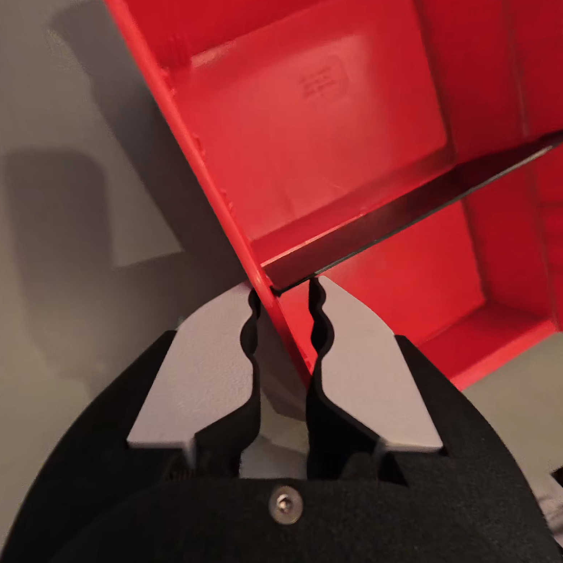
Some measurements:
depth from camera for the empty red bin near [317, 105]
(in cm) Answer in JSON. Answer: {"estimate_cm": 20.9}
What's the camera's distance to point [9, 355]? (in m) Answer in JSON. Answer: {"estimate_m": 0.189}
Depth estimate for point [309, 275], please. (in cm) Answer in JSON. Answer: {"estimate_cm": 13.6}
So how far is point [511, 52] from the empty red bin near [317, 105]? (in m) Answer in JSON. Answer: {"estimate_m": 0.119}
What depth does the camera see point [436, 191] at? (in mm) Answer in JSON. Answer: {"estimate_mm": 187}
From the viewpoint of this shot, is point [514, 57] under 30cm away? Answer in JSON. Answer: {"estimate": true}
